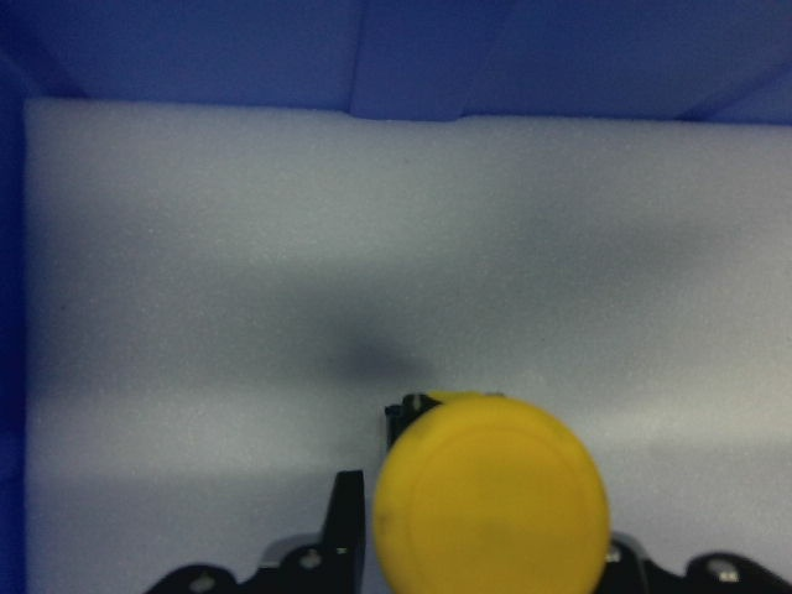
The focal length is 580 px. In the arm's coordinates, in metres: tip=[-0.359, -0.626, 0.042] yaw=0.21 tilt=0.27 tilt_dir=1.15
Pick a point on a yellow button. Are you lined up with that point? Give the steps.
Yellow button: at (490, 504)
Spot straight below the gripper: (440, 504)
Error right in the image: about -0.002 m
Error up in the image: about 0.013 m
Image right, in the arm's axes = (cos(yaw), sin(yaw)) = (cos(0.21), sin(0.21)) = (0.978, 0.208)
Image up, in the arm's axes = (-sin(yaw), cos(yaw)) = (-0.208, 0.978)
Move = error right * image right + error up * image up = -0.002 * (0.978, 0.208) + 0.013 * (-0.208, 0.978) = (-0.005, 0.012) m
Goal = tip + move = (-0.359, -0.626) + (-0.005, 0.012) = (-0.364, -0.614) m
Length of the move = sqrt((-0.005)^2 + 0.012^2) = 0.013 m
Lined up (within 0.02 m)? 0.013 < 0.02, so yes
